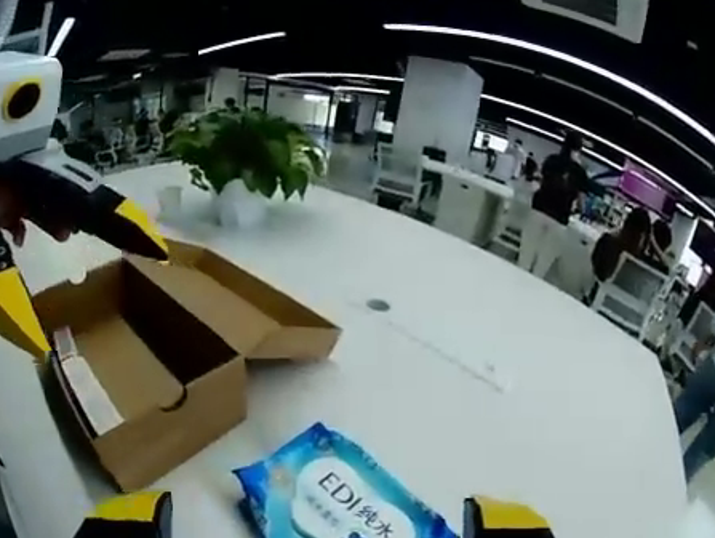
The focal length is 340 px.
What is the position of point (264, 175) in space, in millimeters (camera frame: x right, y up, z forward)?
(-199, 216, 719)

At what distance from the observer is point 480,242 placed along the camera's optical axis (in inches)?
130.23

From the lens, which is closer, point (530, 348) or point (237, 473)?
point (237, 473)

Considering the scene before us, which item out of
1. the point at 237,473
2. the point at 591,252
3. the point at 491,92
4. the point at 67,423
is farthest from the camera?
the point at 491,92

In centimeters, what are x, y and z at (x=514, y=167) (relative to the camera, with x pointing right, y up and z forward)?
(249.3, 171.1, 485.0)

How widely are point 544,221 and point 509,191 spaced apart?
77.7 centimetres

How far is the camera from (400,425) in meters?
0.350

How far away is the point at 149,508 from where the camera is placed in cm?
6.7

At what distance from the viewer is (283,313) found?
45.2cm

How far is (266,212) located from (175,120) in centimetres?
552.5

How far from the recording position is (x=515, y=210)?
282.3 cm

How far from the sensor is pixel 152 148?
4.556m

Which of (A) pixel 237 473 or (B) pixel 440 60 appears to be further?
(B) pixel 440 60

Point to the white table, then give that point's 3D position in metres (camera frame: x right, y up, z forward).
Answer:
[507,393], at (0.224, -0.168, 0.435)

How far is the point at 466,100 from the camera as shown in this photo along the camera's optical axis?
195.56 inches

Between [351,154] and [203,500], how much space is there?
18.431ft

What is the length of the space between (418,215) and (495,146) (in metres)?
3.295

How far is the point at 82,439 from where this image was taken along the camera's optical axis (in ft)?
0.746
